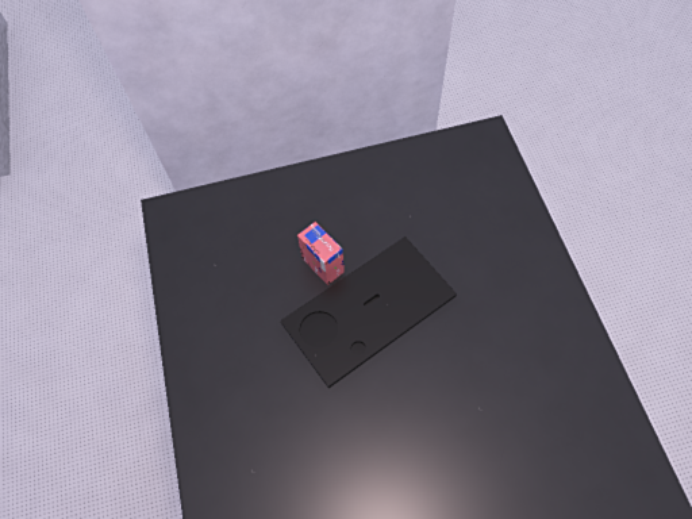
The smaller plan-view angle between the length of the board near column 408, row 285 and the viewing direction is 58 deg.
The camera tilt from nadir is 27 deg.
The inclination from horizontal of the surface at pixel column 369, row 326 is 0 deg.
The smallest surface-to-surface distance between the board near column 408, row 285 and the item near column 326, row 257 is 0.7 cm.
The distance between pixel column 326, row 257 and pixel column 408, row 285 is 12.3 cm.
